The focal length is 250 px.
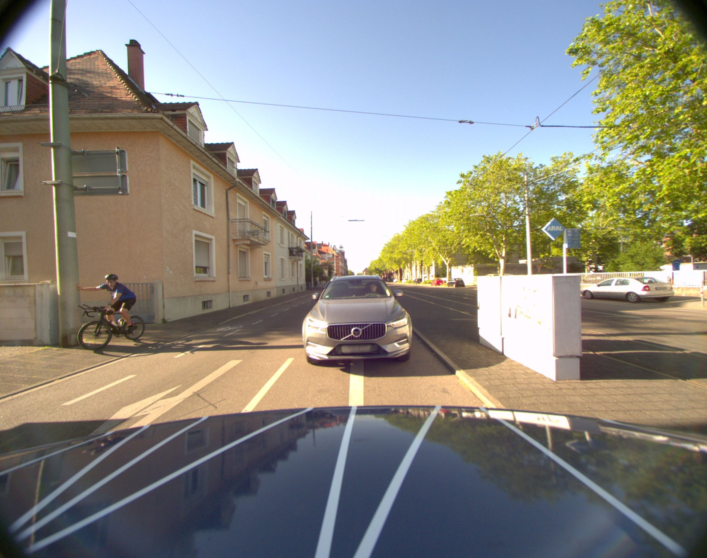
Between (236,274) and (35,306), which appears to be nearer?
(35,306)

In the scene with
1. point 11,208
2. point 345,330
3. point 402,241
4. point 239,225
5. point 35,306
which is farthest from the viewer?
point 402,241

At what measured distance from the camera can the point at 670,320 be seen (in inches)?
315

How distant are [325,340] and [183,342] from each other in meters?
5.85

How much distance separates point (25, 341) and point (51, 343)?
1.74 feet

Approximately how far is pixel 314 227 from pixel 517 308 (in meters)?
36.2

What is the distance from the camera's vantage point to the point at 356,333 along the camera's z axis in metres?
3.80

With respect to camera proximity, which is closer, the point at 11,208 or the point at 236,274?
the point at 11,208

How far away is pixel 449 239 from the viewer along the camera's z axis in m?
40.6

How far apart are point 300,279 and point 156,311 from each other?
22.5 m

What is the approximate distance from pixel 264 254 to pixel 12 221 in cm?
1169

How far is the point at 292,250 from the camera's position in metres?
27.0

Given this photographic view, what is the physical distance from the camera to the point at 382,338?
3.84m

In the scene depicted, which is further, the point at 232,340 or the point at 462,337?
the point at 232,340

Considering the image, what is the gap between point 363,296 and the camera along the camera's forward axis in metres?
7.24

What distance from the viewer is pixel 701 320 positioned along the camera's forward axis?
27.1 ft

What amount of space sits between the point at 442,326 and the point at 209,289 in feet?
35.6

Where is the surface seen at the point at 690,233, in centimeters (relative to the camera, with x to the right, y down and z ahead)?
(5552, -802, 4111)

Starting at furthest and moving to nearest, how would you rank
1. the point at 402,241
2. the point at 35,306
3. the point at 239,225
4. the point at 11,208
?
1. the point at 402,241
2. the point at 239,225
3. the point at 11,208
4. the point at 35,306

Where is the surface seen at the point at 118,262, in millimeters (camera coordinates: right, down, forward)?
(-8788, -719, 9226)

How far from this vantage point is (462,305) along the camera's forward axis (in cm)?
1348

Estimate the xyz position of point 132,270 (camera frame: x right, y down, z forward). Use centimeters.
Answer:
(-829, -40, 924)

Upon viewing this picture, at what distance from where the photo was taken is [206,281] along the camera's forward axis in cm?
1183
